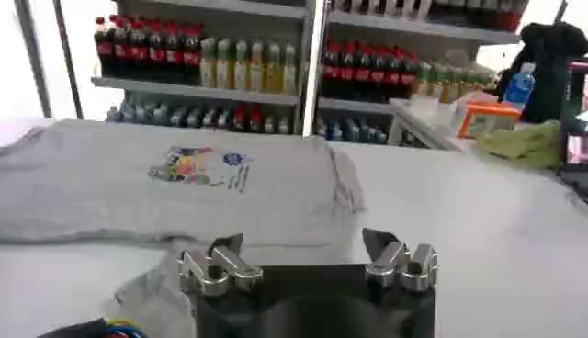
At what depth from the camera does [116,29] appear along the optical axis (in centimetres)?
126.2

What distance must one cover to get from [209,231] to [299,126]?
41.63 inches

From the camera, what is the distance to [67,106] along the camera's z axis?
1.989 m

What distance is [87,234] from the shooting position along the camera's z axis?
0.321 m

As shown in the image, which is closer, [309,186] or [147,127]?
[309,186]

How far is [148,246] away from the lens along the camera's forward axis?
328 millimetres

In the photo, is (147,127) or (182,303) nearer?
(182,303)

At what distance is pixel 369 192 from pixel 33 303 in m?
0.421

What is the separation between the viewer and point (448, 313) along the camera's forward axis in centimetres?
29.0

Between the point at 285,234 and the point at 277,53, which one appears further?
the point at 277,53

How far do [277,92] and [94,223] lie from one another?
1.126 metres

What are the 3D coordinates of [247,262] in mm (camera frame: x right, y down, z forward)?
(-53, 92, 321)

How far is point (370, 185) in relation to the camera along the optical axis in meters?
0.515

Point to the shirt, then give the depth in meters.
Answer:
[164,180], 0.450 meters

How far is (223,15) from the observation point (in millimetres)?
1531

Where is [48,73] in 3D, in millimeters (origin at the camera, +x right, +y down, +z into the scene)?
(-1571, -639, 1895)

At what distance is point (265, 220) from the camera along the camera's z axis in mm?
388

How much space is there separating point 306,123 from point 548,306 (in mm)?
1091
